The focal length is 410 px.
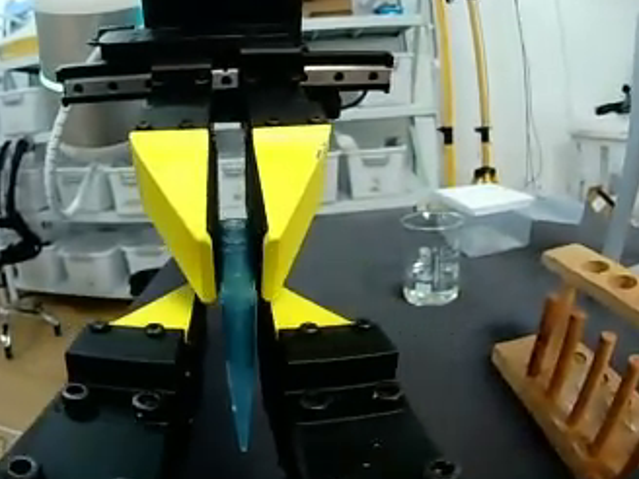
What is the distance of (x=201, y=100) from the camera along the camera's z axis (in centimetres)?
11.6

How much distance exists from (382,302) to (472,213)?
6.75 inches

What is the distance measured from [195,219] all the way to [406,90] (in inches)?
74.13

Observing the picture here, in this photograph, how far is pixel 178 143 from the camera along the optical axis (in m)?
0.092

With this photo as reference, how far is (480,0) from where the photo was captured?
2128 mm

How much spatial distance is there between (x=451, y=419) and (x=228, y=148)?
6.818 feet

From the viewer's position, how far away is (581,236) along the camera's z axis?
1.664ft

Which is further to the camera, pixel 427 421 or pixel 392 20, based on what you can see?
pixel 392 20

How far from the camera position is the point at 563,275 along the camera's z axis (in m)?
0.244

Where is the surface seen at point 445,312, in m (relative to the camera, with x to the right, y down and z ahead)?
(0.122, 0.074, 0.383)

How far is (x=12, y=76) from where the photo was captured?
1915mm

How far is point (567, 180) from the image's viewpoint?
8.152 feet

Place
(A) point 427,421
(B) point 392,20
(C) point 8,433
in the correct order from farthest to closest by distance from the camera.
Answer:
1. (B) point 392,20
2. (C) point 8,433
3. (A) point 427,421

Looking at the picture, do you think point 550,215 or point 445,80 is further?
point 445,80

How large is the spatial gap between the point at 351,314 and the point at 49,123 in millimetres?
1987

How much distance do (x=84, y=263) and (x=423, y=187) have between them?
1.752 metres

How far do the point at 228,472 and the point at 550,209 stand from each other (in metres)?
0.582

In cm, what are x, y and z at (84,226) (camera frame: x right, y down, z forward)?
(-136.0, -2.2, 214.3)

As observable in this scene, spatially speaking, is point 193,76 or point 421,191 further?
point 421,191

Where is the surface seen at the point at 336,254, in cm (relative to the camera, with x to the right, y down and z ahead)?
(2.3, 2.0, 56.9)

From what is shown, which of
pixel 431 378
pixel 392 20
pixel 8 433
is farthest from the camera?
pixel 392 20

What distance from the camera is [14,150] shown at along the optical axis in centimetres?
146.8

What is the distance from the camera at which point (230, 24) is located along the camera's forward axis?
144 millimetres
